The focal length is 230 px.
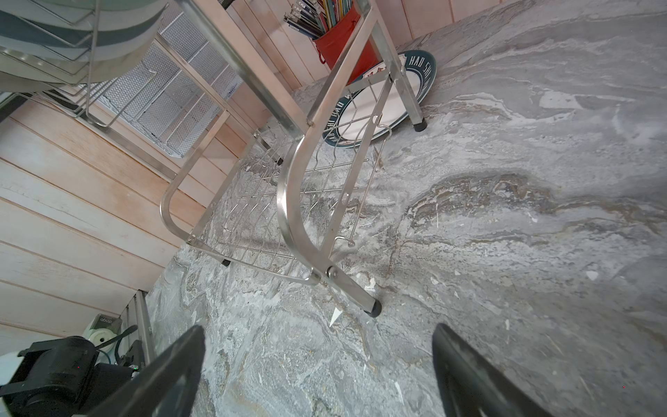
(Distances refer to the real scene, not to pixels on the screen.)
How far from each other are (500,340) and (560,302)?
0.044 m

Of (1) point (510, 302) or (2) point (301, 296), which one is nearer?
(1) point (510, 302)

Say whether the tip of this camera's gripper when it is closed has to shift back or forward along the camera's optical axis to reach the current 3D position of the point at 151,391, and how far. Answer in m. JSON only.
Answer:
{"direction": "back", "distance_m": 0.033}

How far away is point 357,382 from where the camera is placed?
0.200 metres

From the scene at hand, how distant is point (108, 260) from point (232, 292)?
18.45 inches

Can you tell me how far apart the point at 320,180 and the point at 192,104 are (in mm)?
418

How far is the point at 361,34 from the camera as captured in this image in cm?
20.7

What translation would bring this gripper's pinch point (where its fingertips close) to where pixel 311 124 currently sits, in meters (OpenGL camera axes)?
(-0.003, 0.103, -0.068)

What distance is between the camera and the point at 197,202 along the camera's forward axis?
0.722 meters

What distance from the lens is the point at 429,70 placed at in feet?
1.105

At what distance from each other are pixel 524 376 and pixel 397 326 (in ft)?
0.273

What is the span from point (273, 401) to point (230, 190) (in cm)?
48.5

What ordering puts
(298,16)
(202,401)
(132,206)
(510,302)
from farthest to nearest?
1. (132,206)
2. (298,16)
3. (510,302)
4. (202,401)

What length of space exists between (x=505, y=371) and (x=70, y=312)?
0.860m

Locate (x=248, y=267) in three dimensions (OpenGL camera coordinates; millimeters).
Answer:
(-115, -98, -389)

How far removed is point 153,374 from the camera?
0.213 ft

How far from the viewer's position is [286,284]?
1.030ft

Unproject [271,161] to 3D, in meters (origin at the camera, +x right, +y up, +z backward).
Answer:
(-0.112, 0.098, -0.566)

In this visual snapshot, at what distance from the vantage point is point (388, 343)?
0.660ft

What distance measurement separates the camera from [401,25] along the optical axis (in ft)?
1.541

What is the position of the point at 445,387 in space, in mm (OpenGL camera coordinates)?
(47, -63, -86)

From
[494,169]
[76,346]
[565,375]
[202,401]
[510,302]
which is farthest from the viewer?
[76,346]

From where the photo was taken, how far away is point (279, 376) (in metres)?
0.248

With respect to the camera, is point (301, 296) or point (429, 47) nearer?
point (301, 296)

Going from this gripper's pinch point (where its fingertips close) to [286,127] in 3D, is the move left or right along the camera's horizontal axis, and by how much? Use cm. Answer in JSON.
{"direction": "left", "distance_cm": 2.0}

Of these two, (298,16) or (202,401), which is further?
(298,16)

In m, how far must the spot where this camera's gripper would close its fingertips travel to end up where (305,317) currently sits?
0.187
